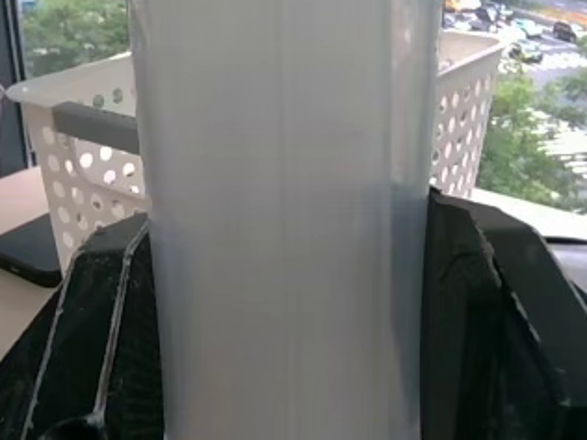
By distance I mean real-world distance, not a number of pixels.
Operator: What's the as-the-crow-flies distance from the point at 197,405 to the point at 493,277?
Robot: 3.7 cm
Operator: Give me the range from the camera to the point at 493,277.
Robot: 7.4 cm
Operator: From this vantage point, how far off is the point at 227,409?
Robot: 8.6 cm
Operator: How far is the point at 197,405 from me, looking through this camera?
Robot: 8.7 cm
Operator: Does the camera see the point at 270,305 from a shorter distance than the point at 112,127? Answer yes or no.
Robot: yes
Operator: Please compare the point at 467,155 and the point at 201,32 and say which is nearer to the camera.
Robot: the point at 201,32
